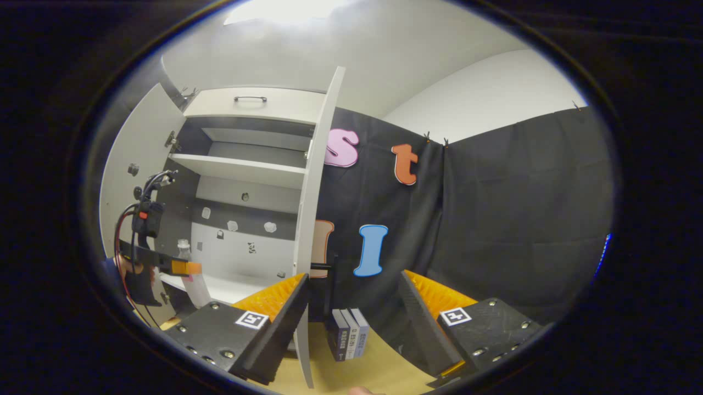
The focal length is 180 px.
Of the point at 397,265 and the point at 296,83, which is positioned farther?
the point at 296,83

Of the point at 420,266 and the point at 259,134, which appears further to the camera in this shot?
the point at 420,266

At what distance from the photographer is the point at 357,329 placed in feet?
1.724

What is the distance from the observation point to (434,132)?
123.1 cm

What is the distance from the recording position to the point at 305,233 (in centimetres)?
20.4

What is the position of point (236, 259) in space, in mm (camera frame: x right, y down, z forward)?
(-503, 286, 615)

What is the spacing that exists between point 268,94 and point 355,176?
606 millimetres

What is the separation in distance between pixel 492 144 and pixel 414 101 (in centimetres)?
115.9

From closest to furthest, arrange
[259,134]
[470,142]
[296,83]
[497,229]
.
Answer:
1. [259,134]
2. [497,229]
3. [470,142]
4. [296,83]

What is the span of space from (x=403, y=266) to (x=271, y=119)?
3.352 ft

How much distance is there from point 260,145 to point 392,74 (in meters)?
1.527

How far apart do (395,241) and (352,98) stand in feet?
5.976

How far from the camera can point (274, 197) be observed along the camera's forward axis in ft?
2.303

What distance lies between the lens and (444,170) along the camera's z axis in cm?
104.6

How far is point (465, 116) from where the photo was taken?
962 millimetres

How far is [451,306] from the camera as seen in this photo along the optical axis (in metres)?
0.077

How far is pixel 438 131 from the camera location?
1.203m

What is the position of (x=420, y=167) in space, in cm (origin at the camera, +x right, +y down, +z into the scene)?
(42.3, -23.9, 101.4)

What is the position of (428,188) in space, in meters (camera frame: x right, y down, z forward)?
(0.467, -0.092, 1.009)

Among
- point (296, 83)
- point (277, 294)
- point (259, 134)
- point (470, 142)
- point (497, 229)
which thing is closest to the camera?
point (277, 294)

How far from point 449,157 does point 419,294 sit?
1168mm

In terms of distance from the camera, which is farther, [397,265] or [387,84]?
[387,84]

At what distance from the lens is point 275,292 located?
0.106 metres
